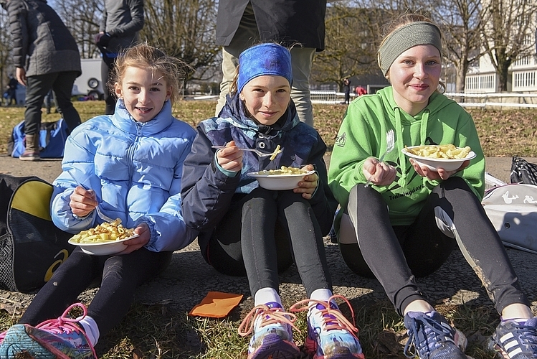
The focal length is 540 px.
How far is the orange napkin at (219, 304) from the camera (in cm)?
227.0
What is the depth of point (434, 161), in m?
2.102
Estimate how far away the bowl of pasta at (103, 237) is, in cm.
217.0
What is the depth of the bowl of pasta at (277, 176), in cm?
215.2
